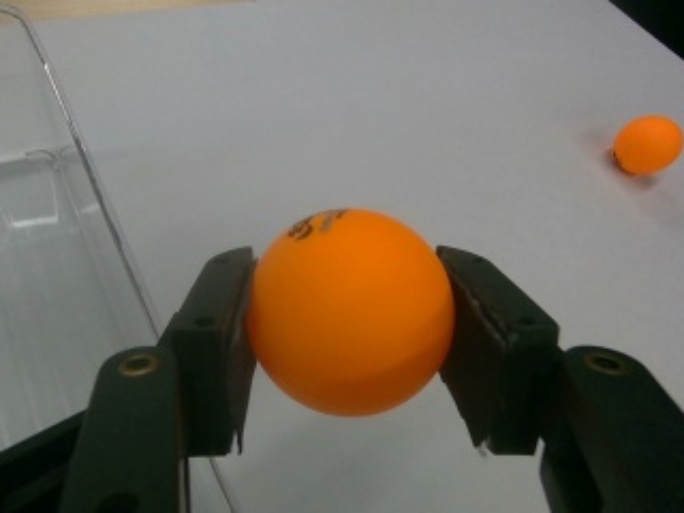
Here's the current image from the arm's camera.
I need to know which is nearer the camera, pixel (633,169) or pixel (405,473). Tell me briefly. Should be pixel (405,473).
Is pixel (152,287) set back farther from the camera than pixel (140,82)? No.
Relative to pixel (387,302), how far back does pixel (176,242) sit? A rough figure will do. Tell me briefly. The gap is 149 millimetres.
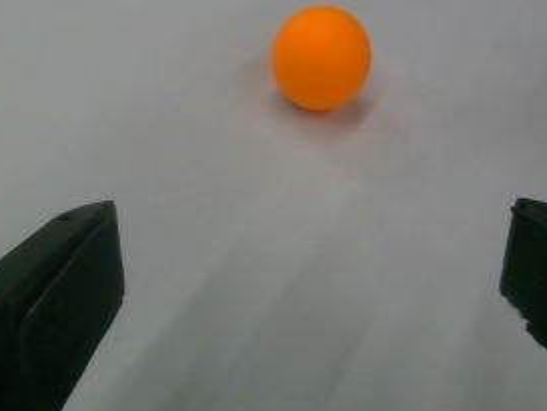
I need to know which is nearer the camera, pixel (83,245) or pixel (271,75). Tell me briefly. Should be pixel (83,245).
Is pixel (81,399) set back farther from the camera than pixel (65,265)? Yes.
